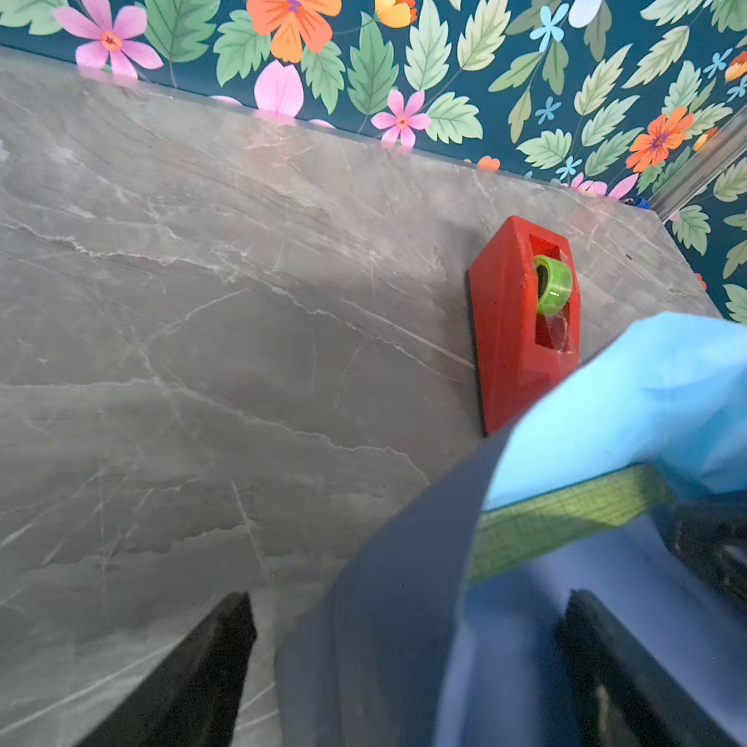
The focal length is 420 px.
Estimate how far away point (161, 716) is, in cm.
6.1
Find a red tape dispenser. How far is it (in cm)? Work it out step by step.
Pixel: (526, 302)
Endpoints: (473, 328), (578, 317)
Apparent span = sqrt((578 - 473)^2 + (328 - 317)^2) = 106 px
True span ≈ 7.7 cm
Depth = focal length * true span / apparent span = 420 * 7.7 / 106 = 30.5 cm
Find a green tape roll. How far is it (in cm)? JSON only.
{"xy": [555, 278], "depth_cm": 29.0}
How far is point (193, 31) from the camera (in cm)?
32.1
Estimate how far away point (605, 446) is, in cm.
12.2
